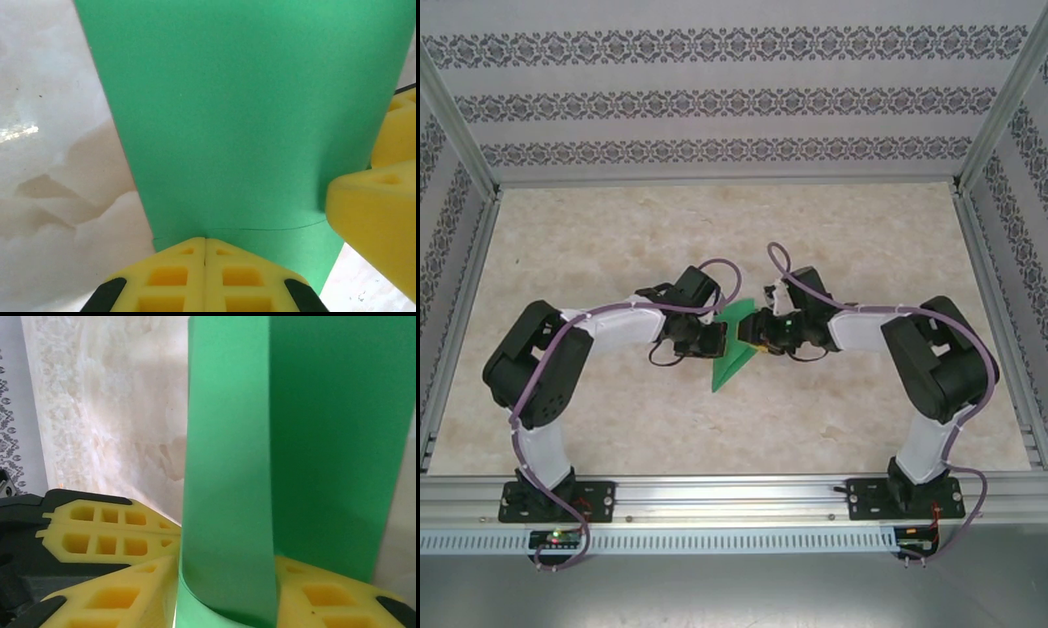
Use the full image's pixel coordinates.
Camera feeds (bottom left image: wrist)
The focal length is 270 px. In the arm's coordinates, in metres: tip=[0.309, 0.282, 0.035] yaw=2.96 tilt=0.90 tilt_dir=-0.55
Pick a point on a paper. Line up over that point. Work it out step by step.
Paper: at (227, 470)
Where the gripper would land: (222, 568)
Error right in the image ~ 0.010 m
Error up in the image ~ 0.036 m
Image right, in the arm's axes = (cos(yaw), sin(yaw)) = (cos(2.96), sin(2.96)) = (-0.984, 0.181)
Image up, in the arm's axes = (-sin(yaw), cos(yaw)) = (-0.181, -0.984)
Move = error right * image right + error up * image up = 0.010 * (-0.984, 0.181) + 0.036 * (-0.181, -0.984) = (-0.016, -0.034) m
Target = tip + move = (0.309, 0.282) + (-0.016, -0.034) = (0.293, 0.248) m
Distance to move = sqrt((-0.016)**2 + (-0.034)**2) = 0.038 m
Lined up before the move (within 0.02 m)? 0.038 >= 0.02, so no
